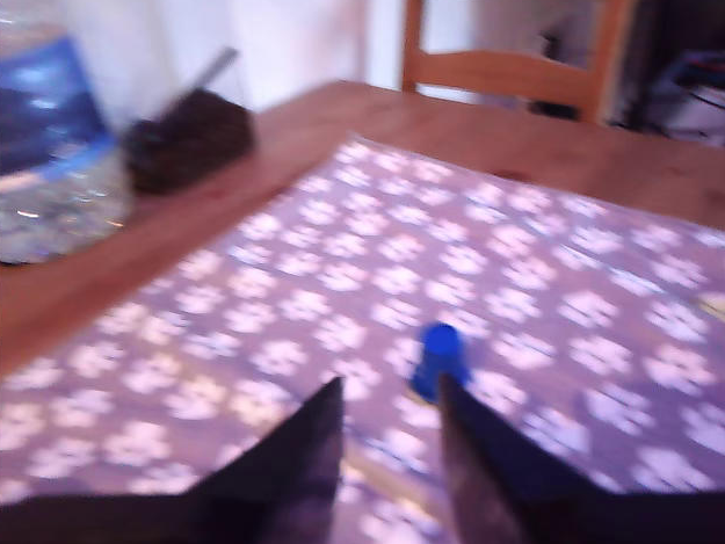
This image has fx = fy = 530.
For this image, determine the depth of pixel (571, 217). [centimeters]
=> 44.6 centimetres
So how far away from us is pixel (480, 524) in this picture in centimeters?
=> 9.3 centimetres
From the camera, how far is pixel (249, 412) in centimeters?
=> 31.9 centimetres
Please determine whether pixel (326, 236) is closer to the camera than pixel (479, 324). Answer yes or no.
=> No
How far is pixel (635, 278) from pixel (239, 474) in centimeters?
=> 36.7 centimetres
how far away is pixel (571, 217) from pixel (326, 236)
[centimeters]
=> 20.9 centimetres
